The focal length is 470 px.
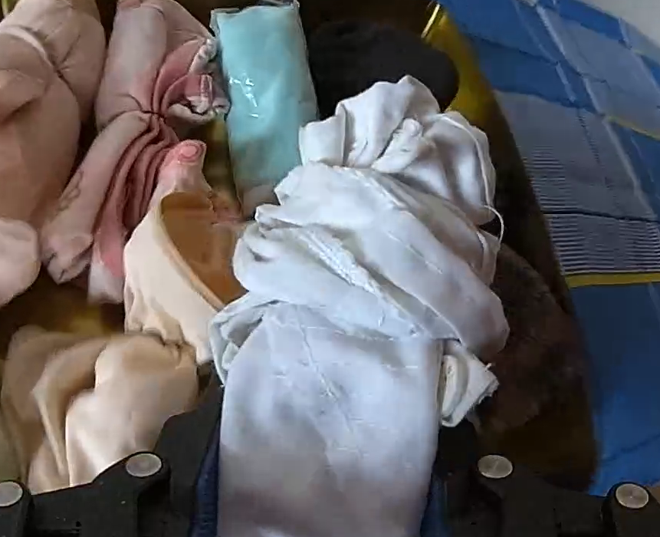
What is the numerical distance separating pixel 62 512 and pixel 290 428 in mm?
47

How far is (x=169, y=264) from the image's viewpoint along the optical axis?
0.140 metres

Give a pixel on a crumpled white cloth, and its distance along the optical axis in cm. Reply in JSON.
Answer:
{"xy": [359, 314], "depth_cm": 9.0}

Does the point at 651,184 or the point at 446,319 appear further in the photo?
the point at 651,184

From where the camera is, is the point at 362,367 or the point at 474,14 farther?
the point at 474,14

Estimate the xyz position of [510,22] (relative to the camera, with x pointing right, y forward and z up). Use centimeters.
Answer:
(16.7, 37.0, 22.1)

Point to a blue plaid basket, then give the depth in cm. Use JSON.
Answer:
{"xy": [635, 176], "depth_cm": 32.9}

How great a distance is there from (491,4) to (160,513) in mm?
453

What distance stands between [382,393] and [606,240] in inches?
10.64

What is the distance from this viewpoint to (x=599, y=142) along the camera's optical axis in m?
0.328

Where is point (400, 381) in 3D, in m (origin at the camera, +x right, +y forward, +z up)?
(0.013, 0.086, -0.021)

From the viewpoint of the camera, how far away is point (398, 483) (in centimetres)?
8.1

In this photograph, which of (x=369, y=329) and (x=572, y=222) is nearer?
(x=369, y=329)

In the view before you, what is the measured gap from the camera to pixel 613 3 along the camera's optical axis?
50.8 cm

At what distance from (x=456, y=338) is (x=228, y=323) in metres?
0.047

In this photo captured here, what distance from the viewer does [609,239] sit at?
0.940ft

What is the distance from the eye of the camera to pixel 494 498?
2.86 inches

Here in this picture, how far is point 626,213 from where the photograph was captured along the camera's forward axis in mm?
305

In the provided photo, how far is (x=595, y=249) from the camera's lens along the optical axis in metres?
0.278
